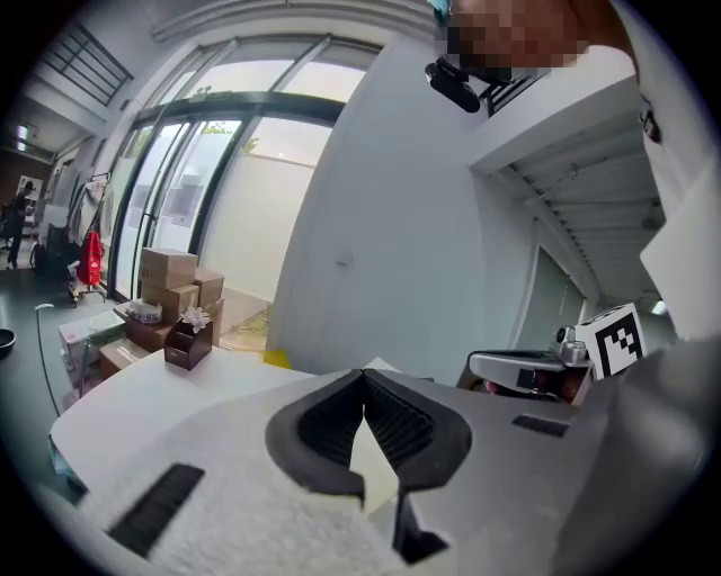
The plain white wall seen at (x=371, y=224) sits forty-three inches from the camera.
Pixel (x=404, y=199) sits forty-four inches from the camera.
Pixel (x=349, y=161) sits forty-one inches from the camera.
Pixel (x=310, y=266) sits forty-two inches from the camera.
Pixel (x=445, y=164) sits forty-five inches from the camera.
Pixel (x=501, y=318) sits fifty-five inches from the camera.
